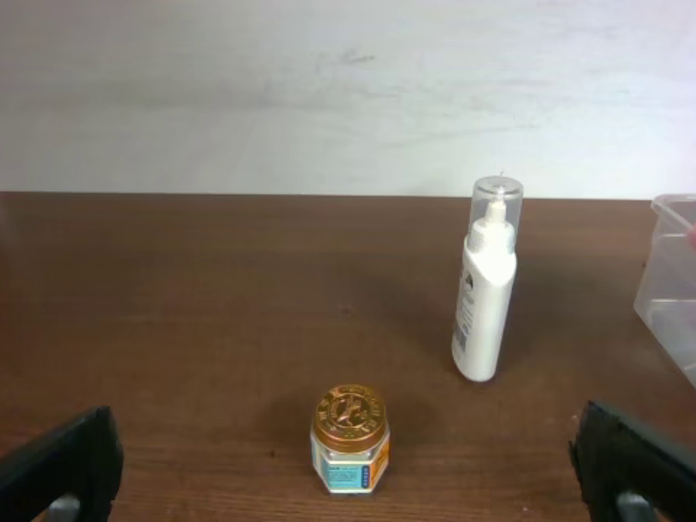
How far should the end effector advance along its axis to be level with the small gold-lidded jar?
Approx. 11.3 centimetres
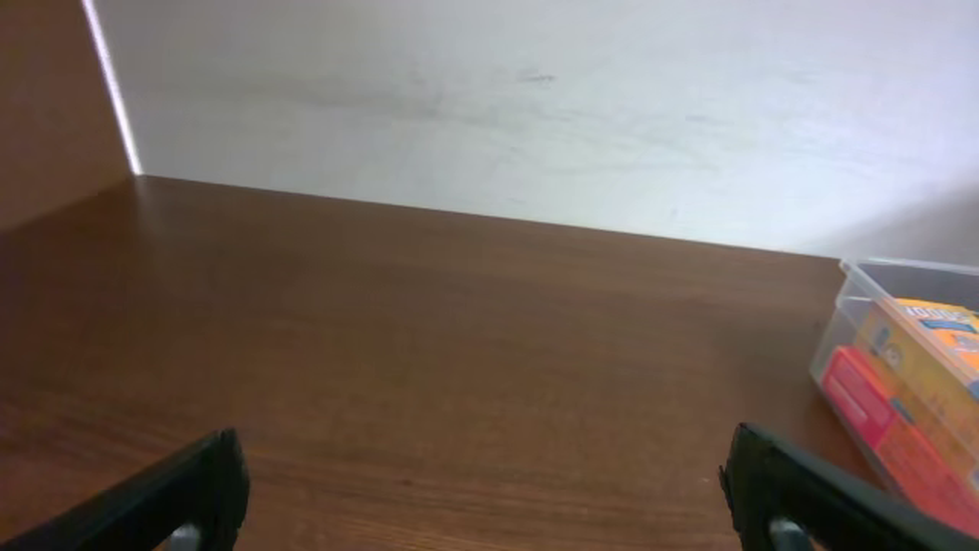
How far should the end effector advance along its axis to be level with the container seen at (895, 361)?
Approx. 19.5 centimetres
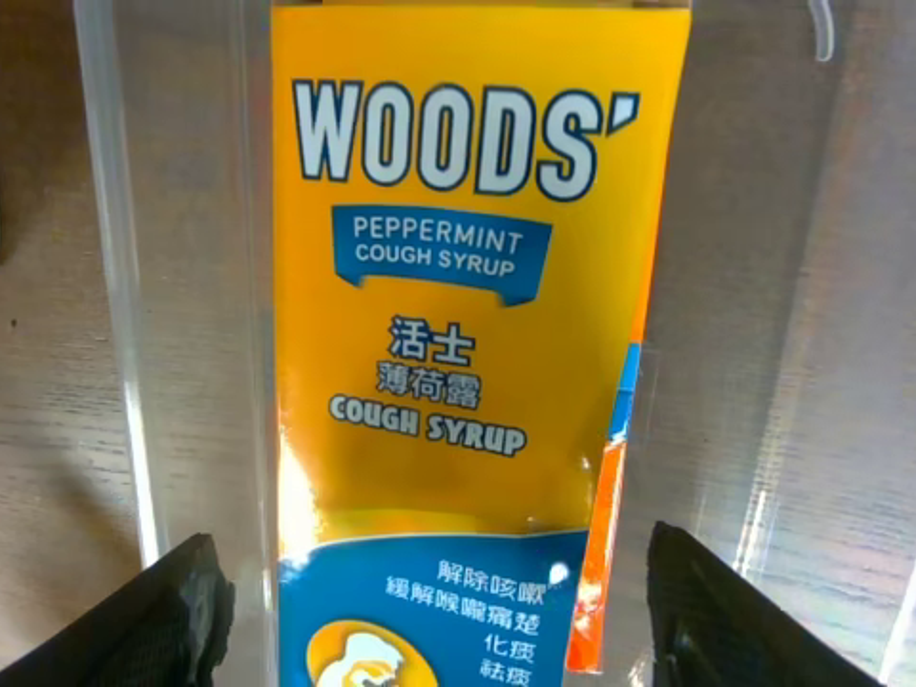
How far should the end effector advance along its axis to be level with the yellow cough-syrup box seen at (476, 117)?
Approx. 1.7 centimetres
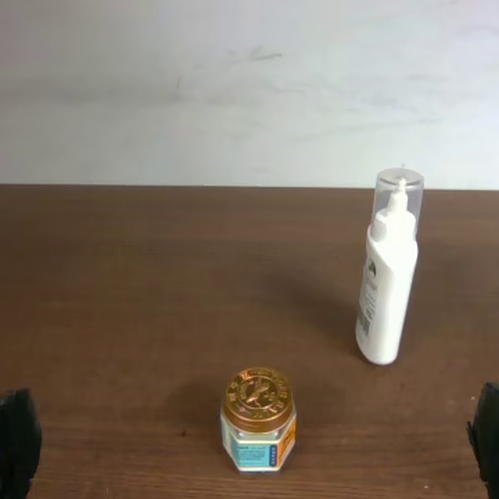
How far should the end effector advance along its axis to be level with the small gold-lidded jar?
Approx. 11.1 centimetres
